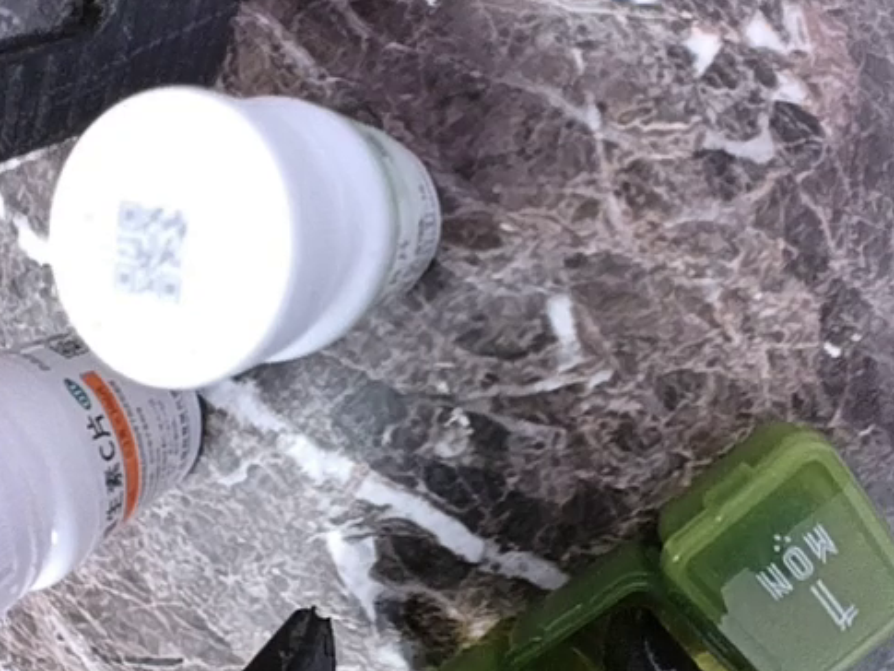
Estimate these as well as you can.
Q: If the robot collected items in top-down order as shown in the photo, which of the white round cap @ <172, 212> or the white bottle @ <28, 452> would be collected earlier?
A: the white round cap
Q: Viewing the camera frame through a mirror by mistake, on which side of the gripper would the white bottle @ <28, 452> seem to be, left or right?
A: right
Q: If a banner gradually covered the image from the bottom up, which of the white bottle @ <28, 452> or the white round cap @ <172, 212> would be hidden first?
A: the white bottle
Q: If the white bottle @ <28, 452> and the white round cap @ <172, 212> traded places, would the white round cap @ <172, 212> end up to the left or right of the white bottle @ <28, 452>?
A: left
